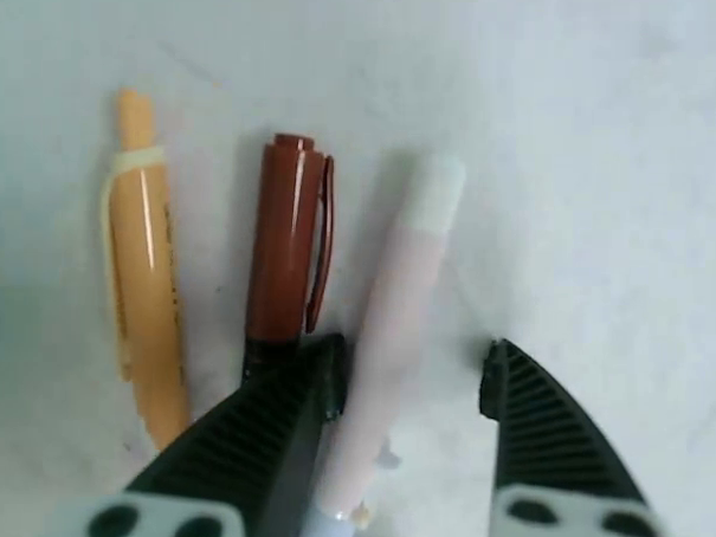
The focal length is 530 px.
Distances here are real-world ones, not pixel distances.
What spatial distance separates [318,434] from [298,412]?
0.02 meters

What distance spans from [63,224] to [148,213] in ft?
0.07

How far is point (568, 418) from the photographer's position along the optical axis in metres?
0.10

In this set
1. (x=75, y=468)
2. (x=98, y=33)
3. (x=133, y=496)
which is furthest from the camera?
(x=75, y=468)

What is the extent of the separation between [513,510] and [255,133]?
3.58 inches

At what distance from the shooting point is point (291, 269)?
4.83 inches

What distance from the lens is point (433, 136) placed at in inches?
4.78

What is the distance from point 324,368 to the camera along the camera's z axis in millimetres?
120

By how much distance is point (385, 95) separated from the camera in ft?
0.39

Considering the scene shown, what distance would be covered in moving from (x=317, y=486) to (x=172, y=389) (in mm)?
43

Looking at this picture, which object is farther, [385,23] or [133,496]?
[385,23]

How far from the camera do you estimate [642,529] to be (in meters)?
0.07

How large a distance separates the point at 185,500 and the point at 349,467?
61mm

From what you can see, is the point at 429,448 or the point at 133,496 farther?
the point at 429,448

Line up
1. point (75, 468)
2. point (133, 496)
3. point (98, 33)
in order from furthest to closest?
point (75, 468), point (98, 33), point (133, 496)

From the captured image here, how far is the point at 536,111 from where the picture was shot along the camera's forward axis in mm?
120

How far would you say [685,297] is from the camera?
13.2 centimetres

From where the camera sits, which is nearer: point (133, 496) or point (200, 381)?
point (133, 496)

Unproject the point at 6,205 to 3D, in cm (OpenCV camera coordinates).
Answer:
(-7.9, -1.4, 12.3)

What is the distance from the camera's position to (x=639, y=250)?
0.423 ft

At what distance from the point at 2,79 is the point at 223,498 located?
0.10 m

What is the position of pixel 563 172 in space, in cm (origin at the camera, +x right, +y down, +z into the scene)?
(4.8, -2.3, 12.4)

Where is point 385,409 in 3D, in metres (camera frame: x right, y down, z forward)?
(0.007, 0.036, 0.134)
